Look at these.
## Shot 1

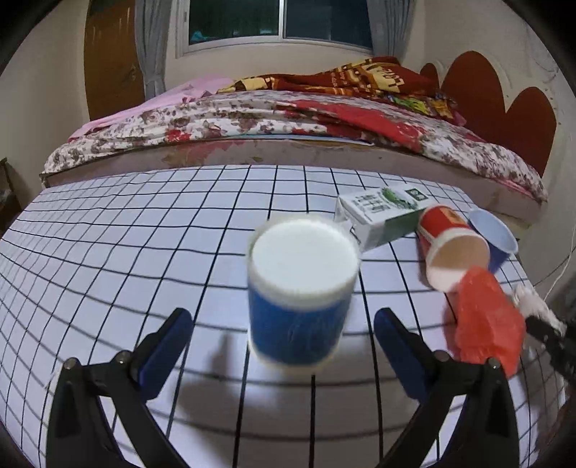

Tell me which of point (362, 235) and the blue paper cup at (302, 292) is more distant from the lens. point (362, 235)
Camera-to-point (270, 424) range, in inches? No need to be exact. 4
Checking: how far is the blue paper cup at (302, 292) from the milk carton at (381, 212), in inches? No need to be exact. 6
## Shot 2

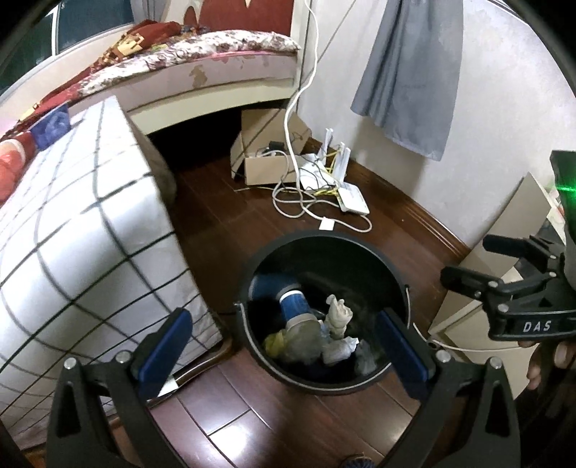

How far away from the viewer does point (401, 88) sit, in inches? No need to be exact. 15
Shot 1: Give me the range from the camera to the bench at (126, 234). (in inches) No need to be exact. 9
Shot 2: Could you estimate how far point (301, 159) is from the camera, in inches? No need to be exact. 29
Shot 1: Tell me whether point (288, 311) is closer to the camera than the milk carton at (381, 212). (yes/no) yes
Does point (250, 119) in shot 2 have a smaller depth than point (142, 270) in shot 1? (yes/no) no
